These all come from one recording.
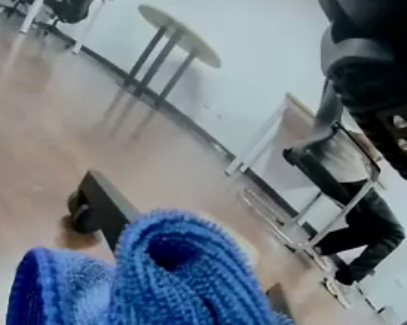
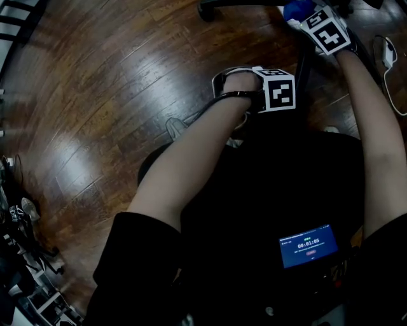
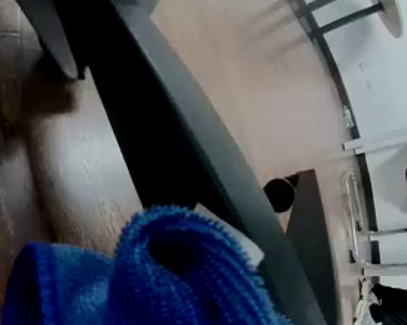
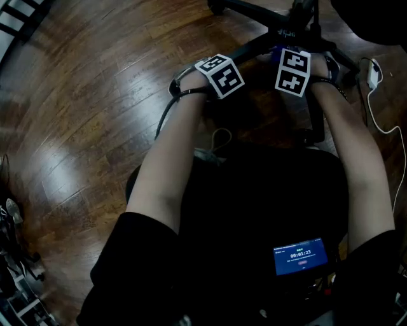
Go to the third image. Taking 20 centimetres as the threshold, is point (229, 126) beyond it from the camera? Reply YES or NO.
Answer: YES
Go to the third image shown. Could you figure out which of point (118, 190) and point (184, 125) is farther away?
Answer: Point (118, 190)
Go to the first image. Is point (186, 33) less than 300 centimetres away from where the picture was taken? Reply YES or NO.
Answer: YES
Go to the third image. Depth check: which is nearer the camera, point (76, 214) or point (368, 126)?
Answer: Point (76, 214)
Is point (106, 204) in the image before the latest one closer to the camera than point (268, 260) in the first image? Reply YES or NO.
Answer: YES
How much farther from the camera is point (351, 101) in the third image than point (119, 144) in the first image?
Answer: 133.9 centimetres
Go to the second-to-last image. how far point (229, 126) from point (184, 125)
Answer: 30.1 centimetres
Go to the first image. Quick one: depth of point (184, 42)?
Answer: 230.5 centimetres
